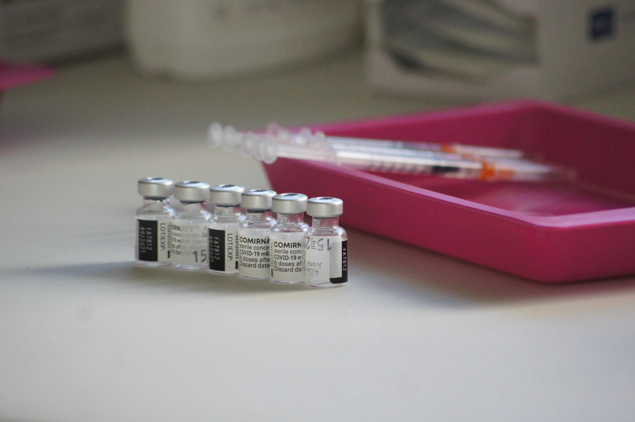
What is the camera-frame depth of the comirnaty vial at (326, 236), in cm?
200.1
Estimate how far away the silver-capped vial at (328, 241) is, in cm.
200.1
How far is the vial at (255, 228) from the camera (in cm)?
202.1
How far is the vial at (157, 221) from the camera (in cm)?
204.9
